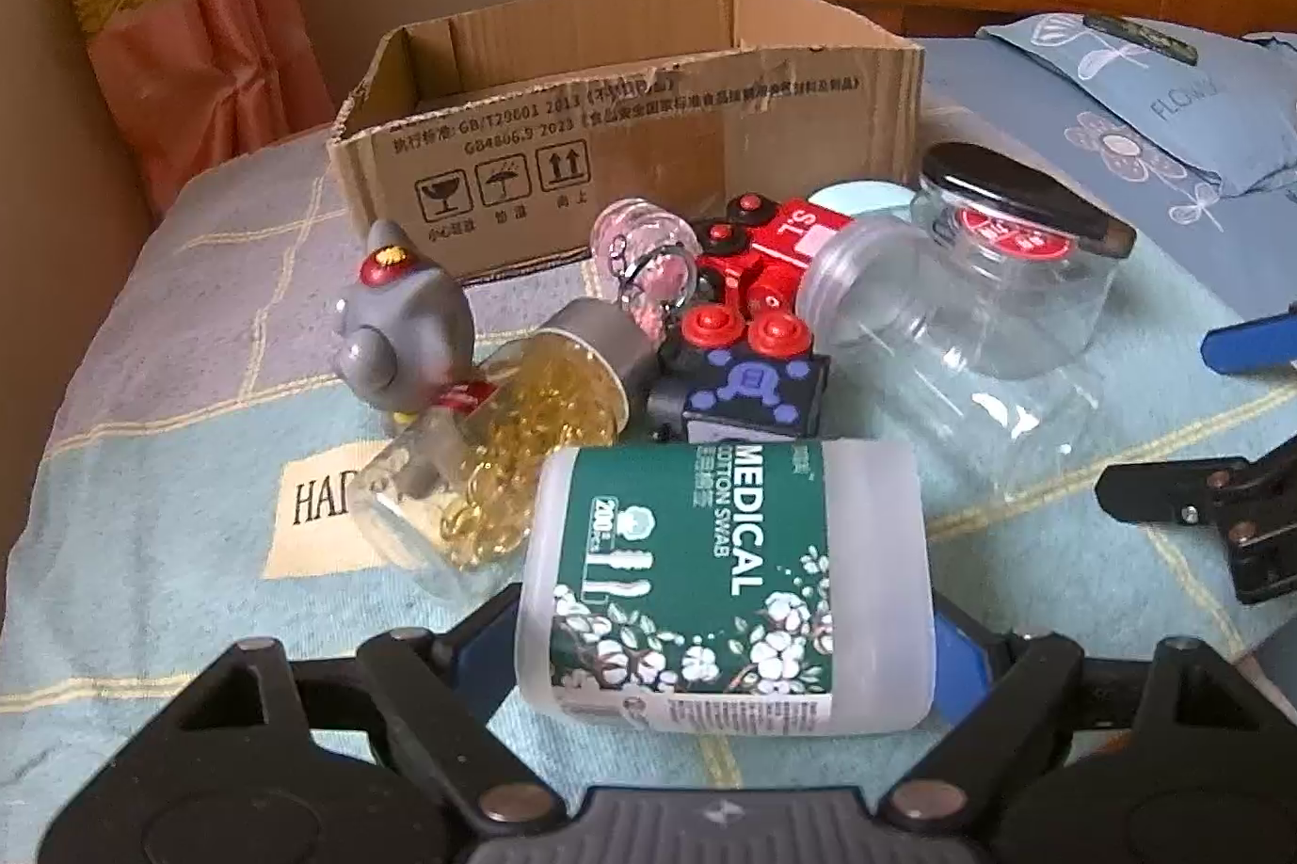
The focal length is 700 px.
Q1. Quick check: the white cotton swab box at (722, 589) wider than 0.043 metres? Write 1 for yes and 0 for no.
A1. 1

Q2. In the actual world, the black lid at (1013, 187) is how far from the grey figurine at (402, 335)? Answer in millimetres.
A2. Close to 209 millimetres.

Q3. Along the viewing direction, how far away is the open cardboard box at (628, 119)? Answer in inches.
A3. 9.9 inches from the camera.

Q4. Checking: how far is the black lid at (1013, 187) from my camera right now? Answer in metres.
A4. 0.230 metres or so.

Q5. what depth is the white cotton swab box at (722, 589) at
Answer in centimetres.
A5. Its depth is about 12.8 centimetres.

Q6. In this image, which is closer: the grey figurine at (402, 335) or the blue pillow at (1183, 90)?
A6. The grey figurine is closest.

